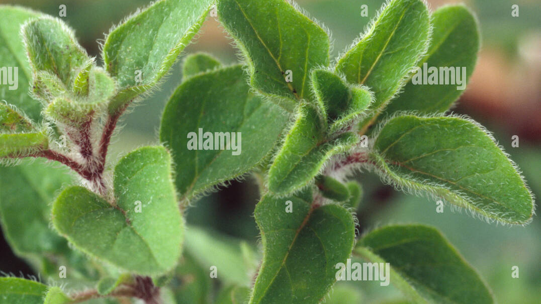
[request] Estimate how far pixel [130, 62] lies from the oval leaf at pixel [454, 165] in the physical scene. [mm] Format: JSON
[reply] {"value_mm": 36}
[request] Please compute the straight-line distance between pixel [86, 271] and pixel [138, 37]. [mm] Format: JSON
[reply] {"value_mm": 33}
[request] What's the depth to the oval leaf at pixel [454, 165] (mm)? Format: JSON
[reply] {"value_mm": 99}
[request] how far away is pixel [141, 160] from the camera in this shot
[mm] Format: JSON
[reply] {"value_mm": 98}
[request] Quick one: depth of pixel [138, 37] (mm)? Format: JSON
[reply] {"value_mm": 104}
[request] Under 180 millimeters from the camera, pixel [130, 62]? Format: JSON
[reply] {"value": true}
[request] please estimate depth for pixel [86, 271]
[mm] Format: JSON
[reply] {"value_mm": 120}
